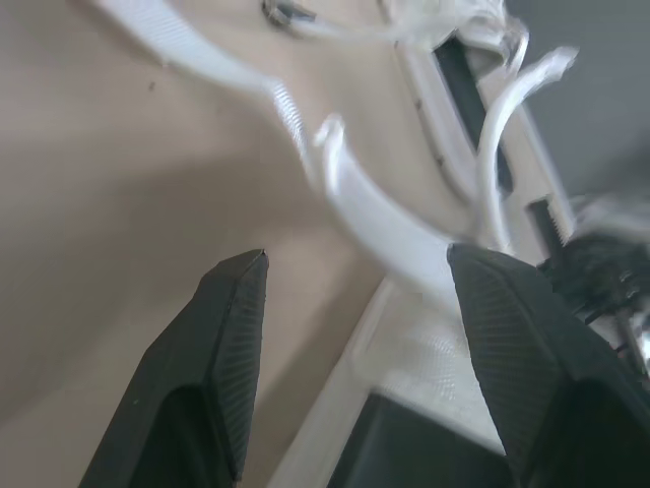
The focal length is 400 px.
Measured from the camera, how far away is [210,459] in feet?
0.21

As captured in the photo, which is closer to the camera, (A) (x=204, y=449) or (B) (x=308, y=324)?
(A) (x=204, y=449)

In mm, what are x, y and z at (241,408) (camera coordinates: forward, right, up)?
(71, -15, -30)

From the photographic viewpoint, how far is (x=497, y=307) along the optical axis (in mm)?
76

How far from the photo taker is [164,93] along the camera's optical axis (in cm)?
13.9

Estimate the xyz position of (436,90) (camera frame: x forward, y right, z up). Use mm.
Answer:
(295, 81, 109)

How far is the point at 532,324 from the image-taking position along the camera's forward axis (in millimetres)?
64

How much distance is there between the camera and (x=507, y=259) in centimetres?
8.3

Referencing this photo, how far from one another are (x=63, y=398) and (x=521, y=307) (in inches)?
3.96

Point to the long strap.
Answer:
(376,219)

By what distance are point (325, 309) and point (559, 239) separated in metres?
0.17

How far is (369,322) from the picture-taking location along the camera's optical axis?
0.535 ft

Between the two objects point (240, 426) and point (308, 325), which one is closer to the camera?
point (240, 426)

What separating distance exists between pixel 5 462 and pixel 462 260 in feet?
0.35

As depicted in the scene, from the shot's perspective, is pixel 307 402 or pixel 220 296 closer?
pixel 220 296

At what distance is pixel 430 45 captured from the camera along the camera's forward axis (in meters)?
0.29

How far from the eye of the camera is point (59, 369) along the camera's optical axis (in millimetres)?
93
